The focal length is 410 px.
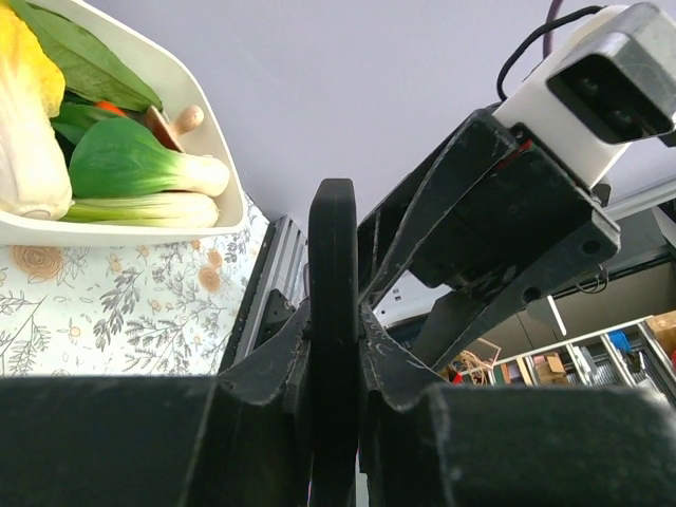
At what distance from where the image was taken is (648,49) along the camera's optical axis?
138 mm

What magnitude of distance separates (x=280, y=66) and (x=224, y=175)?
24.7cm

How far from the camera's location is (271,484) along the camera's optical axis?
63mm

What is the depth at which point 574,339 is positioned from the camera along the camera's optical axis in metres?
4.033

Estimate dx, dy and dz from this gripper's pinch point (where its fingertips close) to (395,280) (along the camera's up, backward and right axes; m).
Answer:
(0.008, -0.045, 0.028)

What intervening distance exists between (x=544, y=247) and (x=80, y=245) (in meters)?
0.412

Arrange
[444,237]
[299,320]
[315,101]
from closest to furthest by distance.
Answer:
[299,320] → [444,237] → [315,101]

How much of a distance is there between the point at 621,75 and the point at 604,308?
4634 mm

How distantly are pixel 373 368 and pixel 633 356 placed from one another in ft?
15.026

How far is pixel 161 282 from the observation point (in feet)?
1.619

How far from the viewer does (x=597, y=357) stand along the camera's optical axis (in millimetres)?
3882

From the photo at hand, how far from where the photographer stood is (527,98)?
0.184 meters

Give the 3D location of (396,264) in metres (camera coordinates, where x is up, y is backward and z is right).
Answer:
(-0.003, -0.190, 0.026)

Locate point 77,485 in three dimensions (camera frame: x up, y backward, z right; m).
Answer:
(-0.016, -0.029, -0.019)

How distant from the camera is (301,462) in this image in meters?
0.088

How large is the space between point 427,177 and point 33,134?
1.006 ft

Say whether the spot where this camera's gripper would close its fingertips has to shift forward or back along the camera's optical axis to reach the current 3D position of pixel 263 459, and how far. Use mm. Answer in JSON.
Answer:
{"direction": "back", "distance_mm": 94}

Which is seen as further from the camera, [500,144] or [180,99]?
[180,99]

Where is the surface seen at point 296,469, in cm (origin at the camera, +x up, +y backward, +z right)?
(-4.3, -8.4, -0.9)

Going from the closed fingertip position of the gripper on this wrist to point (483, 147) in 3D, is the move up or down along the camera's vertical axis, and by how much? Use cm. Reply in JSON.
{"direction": "up", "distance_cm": 6.7}

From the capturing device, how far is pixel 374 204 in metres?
0.836

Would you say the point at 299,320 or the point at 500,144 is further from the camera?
the point at 500,144

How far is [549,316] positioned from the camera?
1.118 meters

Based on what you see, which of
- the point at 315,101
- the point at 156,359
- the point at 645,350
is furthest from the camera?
the point at 645,350

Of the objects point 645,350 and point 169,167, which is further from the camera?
point 645,350

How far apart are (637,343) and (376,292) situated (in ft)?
14.898

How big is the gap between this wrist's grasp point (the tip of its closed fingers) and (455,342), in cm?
7.7
